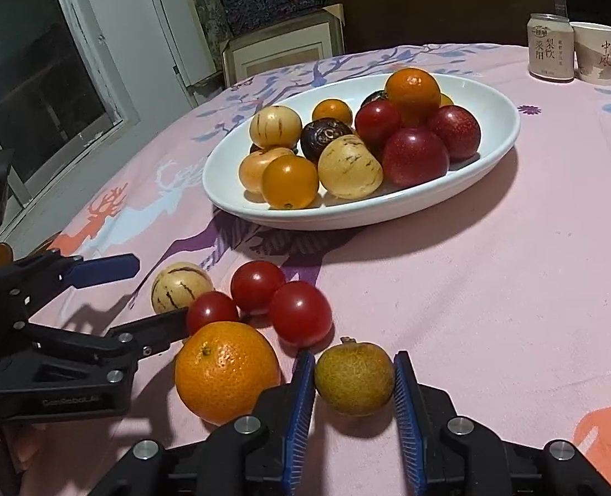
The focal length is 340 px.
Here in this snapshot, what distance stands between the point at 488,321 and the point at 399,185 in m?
0.10

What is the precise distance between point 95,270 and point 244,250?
111 millimetres

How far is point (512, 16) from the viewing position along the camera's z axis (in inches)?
33.32

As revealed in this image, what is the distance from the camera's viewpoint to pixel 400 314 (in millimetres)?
156

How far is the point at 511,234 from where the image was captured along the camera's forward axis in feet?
0.55

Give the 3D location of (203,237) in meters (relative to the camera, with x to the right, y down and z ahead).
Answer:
(-0.082, -0.009, 0.265)

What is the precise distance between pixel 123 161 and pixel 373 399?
1.51 meters

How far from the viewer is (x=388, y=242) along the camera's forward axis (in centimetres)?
19.4

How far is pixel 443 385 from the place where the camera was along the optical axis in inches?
4.78

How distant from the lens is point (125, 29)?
1.11 metres

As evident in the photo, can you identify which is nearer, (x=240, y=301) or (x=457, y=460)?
(x=457, y=460)

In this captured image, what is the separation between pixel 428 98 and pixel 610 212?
143 millimetres

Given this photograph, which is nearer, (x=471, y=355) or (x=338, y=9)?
(x=471, y=355)

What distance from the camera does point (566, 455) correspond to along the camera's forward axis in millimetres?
49

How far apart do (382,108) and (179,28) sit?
1.64m

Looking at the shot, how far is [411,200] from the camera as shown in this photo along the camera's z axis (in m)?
0.16

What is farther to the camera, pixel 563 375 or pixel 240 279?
pixel 240 279

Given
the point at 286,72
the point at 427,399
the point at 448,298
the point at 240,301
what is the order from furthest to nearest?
1. the point at 286,72
2. the point at 240,301
3. the point at 448,298
4. the point at 427,399

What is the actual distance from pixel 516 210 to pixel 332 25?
1.34m

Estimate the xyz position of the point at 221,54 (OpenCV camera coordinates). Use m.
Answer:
(-0.461, -0.991, 1.516)

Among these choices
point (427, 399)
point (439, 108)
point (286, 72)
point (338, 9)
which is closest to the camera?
point (427, 399)

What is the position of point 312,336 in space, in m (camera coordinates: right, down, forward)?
(0.003, 0.039, 0.149)

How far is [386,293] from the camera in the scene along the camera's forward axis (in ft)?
0.55
